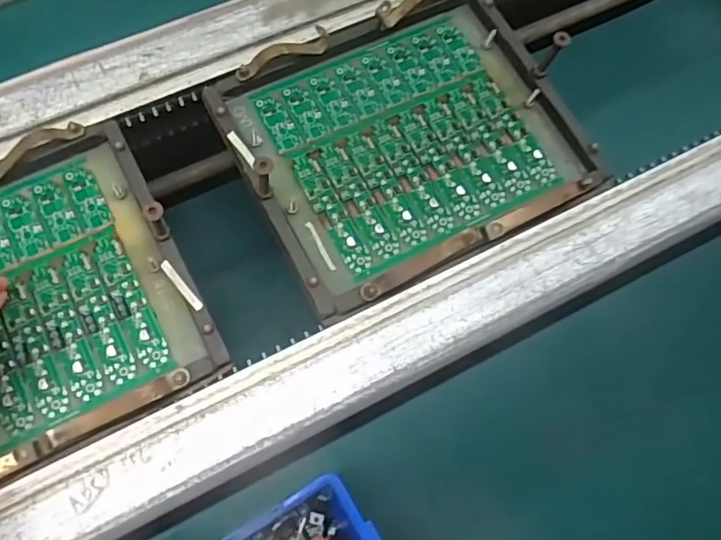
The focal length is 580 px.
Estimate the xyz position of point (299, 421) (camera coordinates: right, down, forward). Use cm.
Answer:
(-3.4, 8.4, 32.3)

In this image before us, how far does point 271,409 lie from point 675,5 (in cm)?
59.3

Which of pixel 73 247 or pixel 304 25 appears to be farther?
pixel 304 25

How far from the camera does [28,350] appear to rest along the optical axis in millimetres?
321

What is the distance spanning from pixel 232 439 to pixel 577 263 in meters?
0.232

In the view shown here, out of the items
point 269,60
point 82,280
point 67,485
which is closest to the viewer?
point 67,485

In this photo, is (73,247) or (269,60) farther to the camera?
(269,60)

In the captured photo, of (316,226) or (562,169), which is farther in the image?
(562,169)

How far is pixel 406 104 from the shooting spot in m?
0.408

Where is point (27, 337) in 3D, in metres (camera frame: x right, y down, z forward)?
(-0.194, 0.039, 0.323)

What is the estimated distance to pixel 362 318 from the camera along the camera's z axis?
1.149ft

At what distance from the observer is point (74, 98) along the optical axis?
361 millimetres

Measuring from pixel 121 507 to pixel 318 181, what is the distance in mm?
223

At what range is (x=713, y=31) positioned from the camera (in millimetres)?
631

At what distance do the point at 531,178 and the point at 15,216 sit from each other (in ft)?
1.095

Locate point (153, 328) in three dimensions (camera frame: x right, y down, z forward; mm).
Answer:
(-123, 34, 335)

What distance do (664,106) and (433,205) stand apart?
40.0 cm

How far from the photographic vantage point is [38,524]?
28.7cm

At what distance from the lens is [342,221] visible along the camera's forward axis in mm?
372

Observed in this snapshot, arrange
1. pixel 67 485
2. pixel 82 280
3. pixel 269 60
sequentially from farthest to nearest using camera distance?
pixel 269 60
pixel 82 280
pixel 67 485

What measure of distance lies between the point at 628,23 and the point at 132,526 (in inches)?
26.03

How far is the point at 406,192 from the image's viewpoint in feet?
1.267

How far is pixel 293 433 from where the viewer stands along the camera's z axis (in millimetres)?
321
